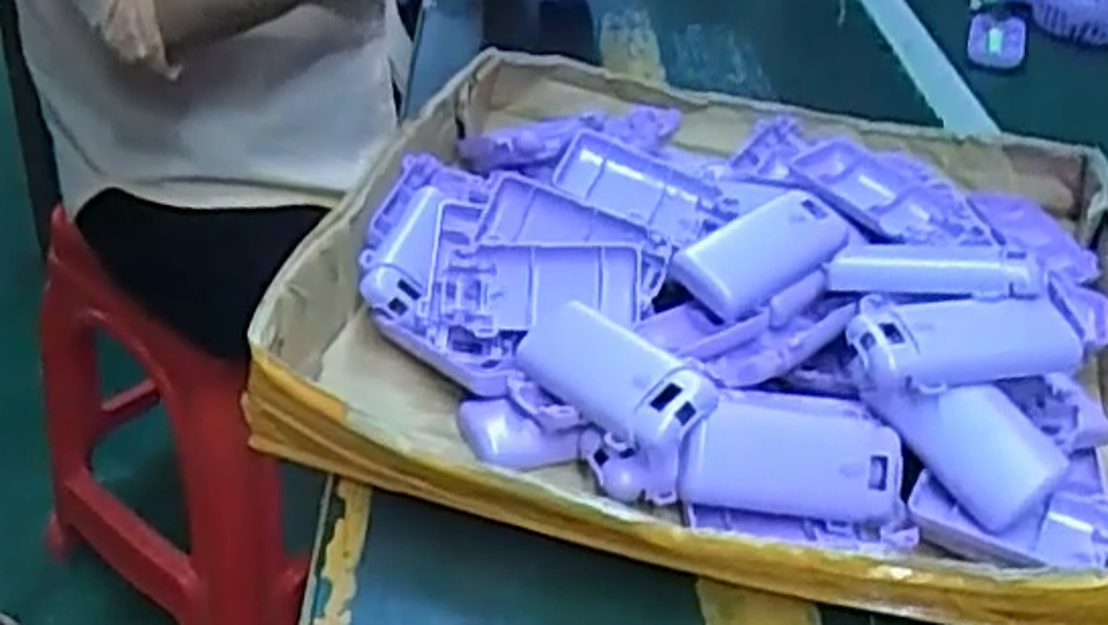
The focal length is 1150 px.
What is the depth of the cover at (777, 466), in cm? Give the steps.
Endpoints: (685, 441), (902, 468)
Actual size ≈ 9.2 cm
Apparent size = √((902 - 685)² + (468 - 441)²) = 219 px
Depth = focal length × actual size / apparent size = 1150 × 9.2 / 219 = 48.3 cm
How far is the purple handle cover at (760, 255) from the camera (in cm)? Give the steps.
Endpoints: (691, 295), (835, 213)
Actual size ≈ 8.2 cm
Apparent size = √((835 - 691)² + (295 - 213)²) = 166 px
Depth = focal length × actual size / apparent size = 1150 × 8.2 / 166 = 56.8 cm
